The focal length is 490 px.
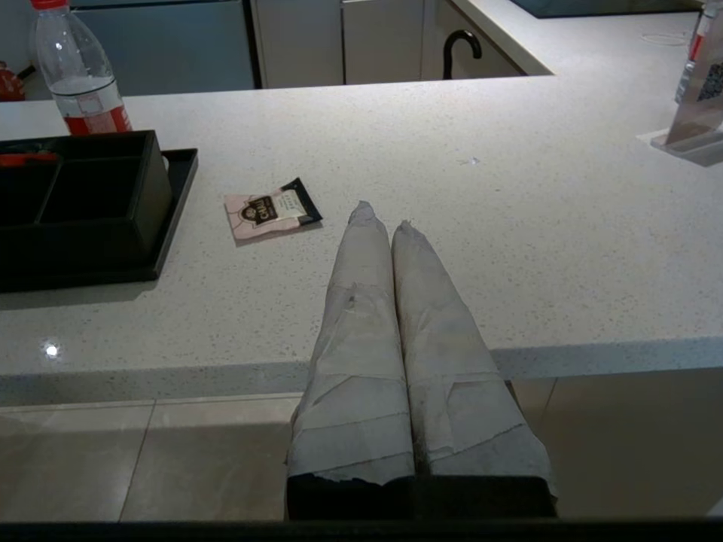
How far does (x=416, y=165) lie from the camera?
0.599m

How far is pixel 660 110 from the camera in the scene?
0.722 m

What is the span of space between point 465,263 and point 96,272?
33.3cm

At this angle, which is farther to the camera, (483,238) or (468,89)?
(468,89)

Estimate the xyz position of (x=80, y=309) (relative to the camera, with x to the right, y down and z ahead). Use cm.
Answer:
(-24.2, 3.3, 40.9)

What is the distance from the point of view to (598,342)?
38.2 cm

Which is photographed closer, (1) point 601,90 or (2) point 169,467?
(1) point 601,90

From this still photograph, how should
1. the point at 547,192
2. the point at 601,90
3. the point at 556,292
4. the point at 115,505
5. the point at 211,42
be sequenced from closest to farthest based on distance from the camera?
the point at 556,292, the point at 547,192, the point at 601,90, the point at 115,505, the point at 211,42

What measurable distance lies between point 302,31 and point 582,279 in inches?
74.36

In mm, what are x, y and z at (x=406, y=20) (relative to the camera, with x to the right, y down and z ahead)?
(181, -1025, 1988)

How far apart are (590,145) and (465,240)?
285 mm

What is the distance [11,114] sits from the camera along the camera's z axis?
756 mm

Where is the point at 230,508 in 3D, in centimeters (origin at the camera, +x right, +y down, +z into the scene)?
(-32.4, 58.8, 118.4)

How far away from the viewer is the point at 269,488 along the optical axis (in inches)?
48.18

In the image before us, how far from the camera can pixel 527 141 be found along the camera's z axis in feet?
2.122

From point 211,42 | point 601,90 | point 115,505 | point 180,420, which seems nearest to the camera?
point 601,90

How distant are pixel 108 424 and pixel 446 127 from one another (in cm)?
125.5

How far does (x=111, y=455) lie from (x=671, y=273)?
1369 millimetres

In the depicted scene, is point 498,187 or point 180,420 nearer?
point 498,187

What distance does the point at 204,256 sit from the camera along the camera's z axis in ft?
1.522

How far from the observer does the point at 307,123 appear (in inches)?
27.61

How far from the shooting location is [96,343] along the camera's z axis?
0.378 metres

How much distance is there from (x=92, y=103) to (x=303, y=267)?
28.3cm
